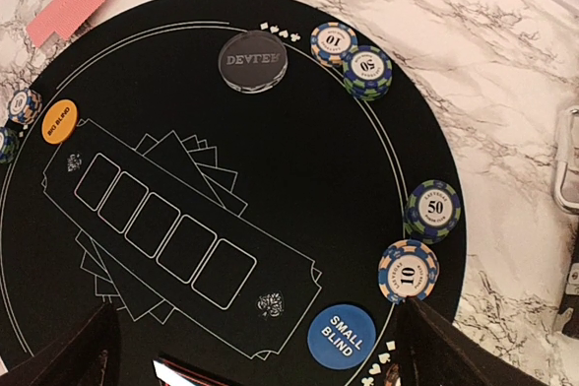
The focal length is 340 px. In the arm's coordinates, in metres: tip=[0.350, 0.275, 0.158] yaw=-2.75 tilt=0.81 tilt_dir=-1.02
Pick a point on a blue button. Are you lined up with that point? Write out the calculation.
Blue button: at (341, 335)
Where the gripper would land if it went straight down: (290, 293)
Gap right in the image: about 0.035 m
Gap up in the image: about -0.032 m
Image right, in the arm's axes = (cos(yaw), sin(yaw)) = (cos(-2.75), sin(-2.75)) = (-0.924, -0.382)
Image up, in the arm's axes = (-sin(yaw), cos(yaw)) = (0.382, -0.924)
Move = gap right * image right + gap up * image up = 0.035 * (-0.924, -0.382) + (-0.032) * (0.382, -0.924) = (-0.045, 0.016) m
Goal = tip + move = (0.350, 0.275) + (-0.045, 0.016) = (0.305, 0.291) m
Length of the move = sqrt((-0.045)^2 + 0.016^2) = 0.048 m
Lined up (within 0.02 m)? 0.048 >= 0.02, so no
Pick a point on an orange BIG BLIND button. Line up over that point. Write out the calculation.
Orange BIG BLIND button: at (61, 118)
Where the gripper would land if it went straight down: (290, 293)
Gap right in the image: about -0.225 m
Gap up in the image: about 0.157 m
Image right, in the arm's axes = (cos(yaw), sin(yaw)) = (cos(-2.75), sin(-2.75)) = (-0.924, -0.382)
Image up, in the arm's axes = (-sin(yaw), cos(yaw)) = (0.382, -0.924)
Move = gap right * image right + gap up * image up = -0.225 * (-0.924, -0.382) + 0.157 * (0.382, -0.924) = (0.268, -0.059) m
Goal = tip + move = (0.350, 0.275) + (0.268, -0.059) = (0.618, 0.216) m
Length of the move = sqrt(0.268^2 + (-0.059)^2) = 0.274 m
Already lined up (within 0.02 m)? 0.274 >= 0.02, so no
